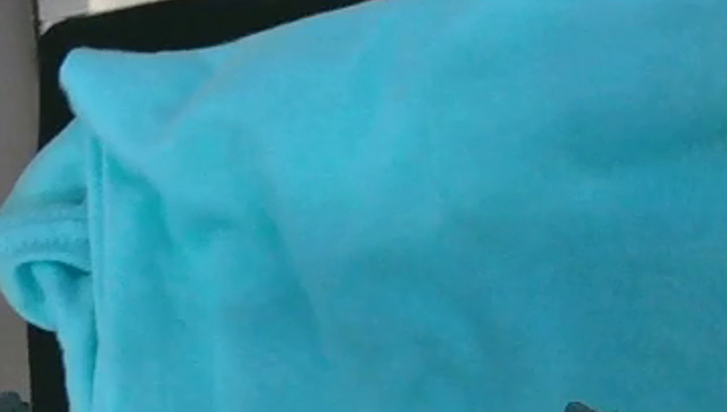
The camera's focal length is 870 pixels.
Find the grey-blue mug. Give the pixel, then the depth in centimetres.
Grey-blue mug not visible.
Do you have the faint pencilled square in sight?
No.
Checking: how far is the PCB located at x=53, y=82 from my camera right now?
PCB not visible.
